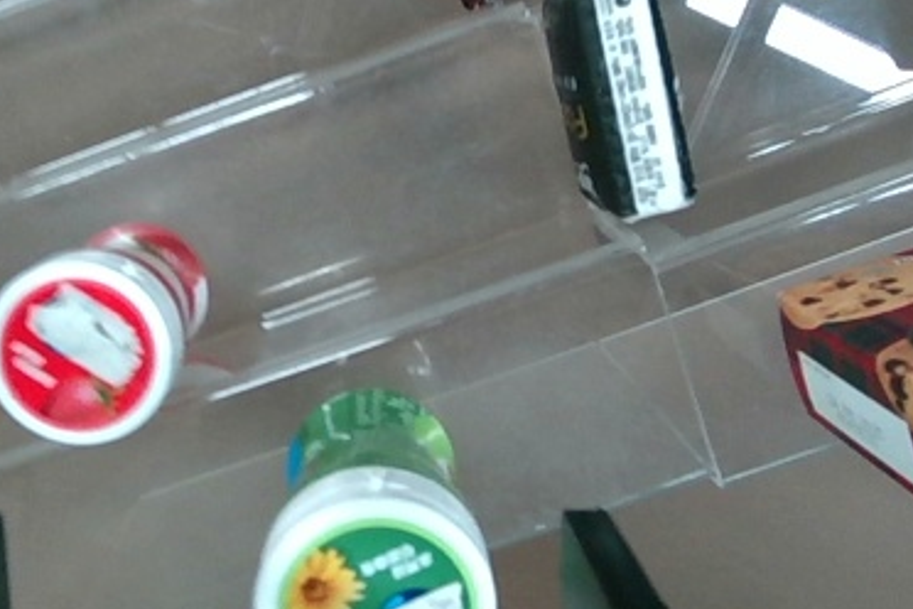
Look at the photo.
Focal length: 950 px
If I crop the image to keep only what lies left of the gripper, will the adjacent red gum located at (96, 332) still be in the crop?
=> yes
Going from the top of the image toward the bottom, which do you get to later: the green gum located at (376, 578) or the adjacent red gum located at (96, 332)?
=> the green gum
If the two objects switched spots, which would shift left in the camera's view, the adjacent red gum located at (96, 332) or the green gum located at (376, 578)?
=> the green gum
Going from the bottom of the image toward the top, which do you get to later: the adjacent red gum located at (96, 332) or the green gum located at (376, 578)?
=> the adjacent red gum
